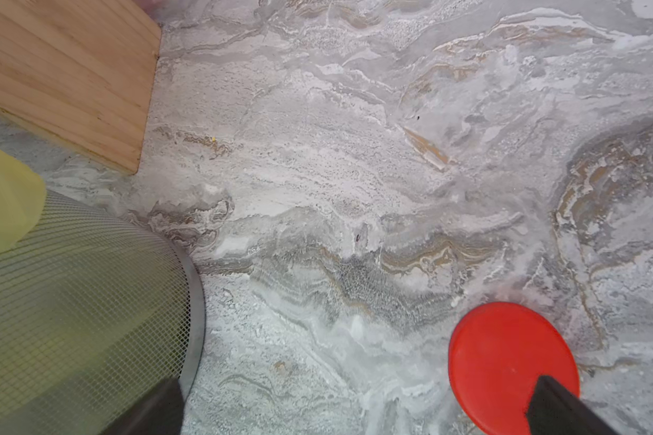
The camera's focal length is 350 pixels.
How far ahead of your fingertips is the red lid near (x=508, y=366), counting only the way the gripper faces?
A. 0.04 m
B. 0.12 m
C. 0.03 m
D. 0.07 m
D

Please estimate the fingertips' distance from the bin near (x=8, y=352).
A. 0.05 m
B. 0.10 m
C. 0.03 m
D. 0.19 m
D

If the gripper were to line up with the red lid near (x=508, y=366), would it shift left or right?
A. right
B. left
A

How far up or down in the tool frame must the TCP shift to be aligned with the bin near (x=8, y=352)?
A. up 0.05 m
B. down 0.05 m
B

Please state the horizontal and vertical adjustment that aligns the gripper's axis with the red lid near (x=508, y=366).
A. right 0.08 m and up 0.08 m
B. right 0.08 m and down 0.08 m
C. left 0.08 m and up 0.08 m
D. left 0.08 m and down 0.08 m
B

